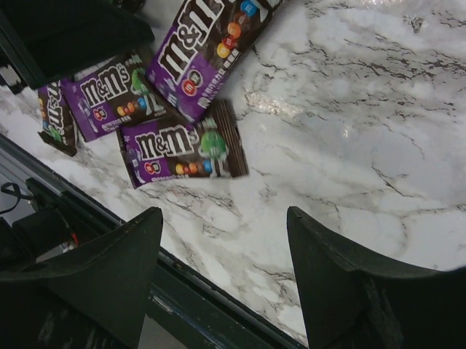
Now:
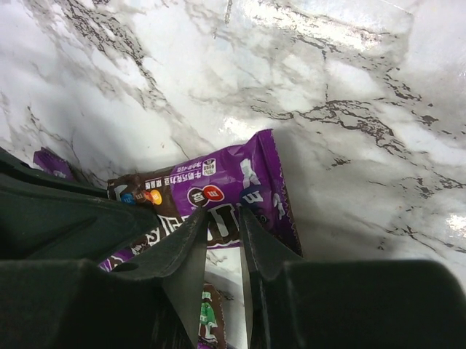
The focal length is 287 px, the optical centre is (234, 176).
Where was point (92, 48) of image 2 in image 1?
out of view
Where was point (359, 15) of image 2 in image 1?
out of view
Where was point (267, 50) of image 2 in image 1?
out of view
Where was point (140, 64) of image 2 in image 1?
out of view
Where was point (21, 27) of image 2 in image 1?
out of view
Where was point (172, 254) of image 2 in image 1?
on the gripper
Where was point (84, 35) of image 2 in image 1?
out of view
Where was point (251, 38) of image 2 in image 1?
out of view
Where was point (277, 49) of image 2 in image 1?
out of view
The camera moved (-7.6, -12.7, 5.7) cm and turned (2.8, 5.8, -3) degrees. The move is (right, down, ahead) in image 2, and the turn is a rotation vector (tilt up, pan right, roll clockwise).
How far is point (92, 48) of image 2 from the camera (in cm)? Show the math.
Same point in image 1: out of view, so can't triangulate
Depth by eye ≈ 17.4 cm
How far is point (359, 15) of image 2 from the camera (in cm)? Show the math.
Same point in image 1: out of view, so can't triangulate
Depth by eye ≈ 10.5 cm
